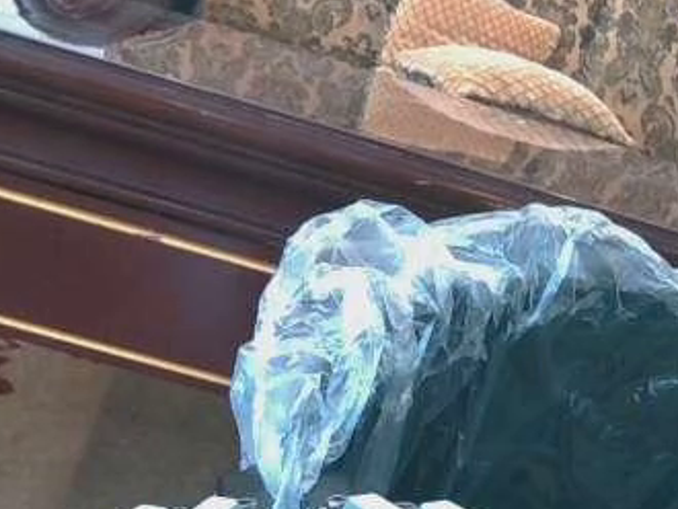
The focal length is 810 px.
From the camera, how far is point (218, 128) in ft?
1.57

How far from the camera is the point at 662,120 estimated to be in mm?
2241

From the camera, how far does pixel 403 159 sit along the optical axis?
49.6cm

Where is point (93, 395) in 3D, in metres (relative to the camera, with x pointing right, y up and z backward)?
(-0.334, -0.191, -1.058)

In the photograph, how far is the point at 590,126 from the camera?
1.67 m

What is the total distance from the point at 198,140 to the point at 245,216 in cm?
6.5

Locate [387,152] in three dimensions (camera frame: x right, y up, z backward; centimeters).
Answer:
(2.7, 6.0, -49.5)

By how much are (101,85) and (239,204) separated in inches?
4.54

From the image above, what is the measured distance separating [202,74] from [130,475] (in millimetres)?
565

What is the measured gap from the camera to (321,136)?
48.8 centimetres

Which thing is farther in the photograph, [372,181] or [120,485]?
[120,485]

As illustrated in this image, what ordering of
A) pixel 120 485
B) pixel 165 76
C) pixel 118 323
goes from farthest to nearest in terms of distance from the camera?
pixel 120 485
pixel 118 323
pixel 165 76

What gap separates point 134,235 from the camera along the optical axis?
526 mm

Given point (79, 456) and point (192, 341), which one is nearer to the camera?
point (192, 341)

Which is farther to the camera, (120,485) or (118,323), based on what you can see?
(120,485)

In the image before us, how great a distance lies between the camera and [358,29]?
2.13 metres

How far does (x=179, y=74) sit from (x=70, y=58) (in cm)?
7.2

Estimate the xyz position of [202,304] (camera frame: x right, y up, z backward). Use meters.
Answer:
(-0.094, -0.035, -0.545)

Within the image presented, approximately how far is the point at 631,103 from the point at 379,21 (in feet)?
2.27

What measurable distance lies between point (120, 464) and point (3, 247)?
48.9cm

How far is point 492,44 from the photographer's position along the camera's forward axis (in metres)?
2.09

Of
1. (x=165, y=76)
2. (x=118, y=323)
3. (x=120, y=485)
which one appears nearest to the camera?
(x=165, y=76)

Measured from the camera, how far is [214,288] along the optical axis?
543mm
